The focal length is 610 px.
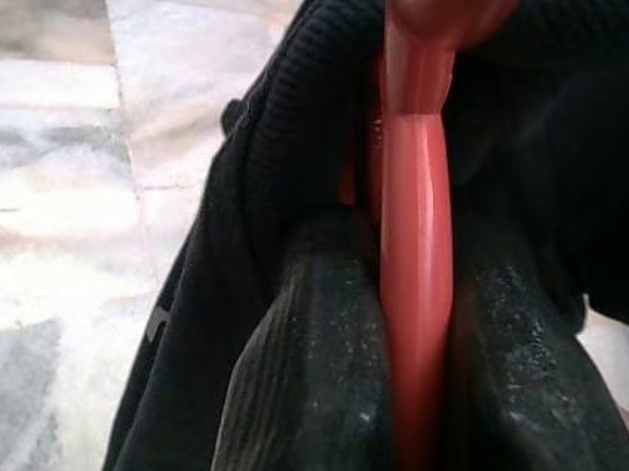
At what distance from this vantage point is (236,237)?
10.0 centimetres

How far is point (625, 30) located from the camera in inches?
2.30

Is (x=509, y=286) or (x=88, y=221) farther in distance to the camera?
(x=88, y=221)

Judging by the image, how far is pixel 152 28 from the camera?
1.185 m

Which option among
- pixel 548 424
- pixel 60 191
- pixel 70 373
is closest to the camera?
pixel 548 424

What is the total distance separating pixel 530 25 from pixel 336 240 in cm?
3.6

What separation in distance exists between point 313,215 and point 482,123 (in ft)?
0.096

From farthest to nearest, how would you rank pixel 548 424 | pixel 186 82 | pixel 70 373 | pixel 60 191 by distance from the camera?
pixel 186 82
pixel 60 191
pixel 70 373
pixel 548 424

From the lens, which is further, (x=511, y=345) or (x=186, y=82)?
(x=186, y=82)

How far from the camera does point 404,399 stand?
6.4 cm

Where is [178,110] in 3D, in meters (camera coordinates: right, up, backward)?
(-0.245, 0.229, -1.083)

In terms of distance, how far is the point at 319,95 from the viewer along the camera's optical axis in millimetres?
81

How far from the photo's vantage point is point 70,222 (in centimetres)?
92.6

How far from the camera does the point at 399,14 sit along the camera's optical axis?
62 millimetres

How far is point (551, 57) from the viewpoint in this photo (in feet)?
0.206

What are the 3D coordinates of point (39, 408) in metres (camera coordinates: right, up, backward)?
(-0.345, -0.216, -0.788)

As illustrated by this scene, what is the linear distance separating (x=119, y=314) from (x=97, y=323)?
0.101 feet

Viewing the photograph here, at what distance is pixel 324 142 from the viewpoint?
0.280 ft

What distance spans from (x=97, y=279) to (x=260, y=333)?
88.0cm

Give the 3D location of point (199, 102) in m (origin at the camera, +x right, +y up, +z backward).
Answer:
(-0.212, 0.248, -1.104)

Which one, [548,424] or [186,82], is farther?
[186,82]

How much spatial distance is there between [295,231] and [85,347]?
82.2 cm

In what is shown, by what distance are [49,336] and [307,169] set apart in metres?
0.839
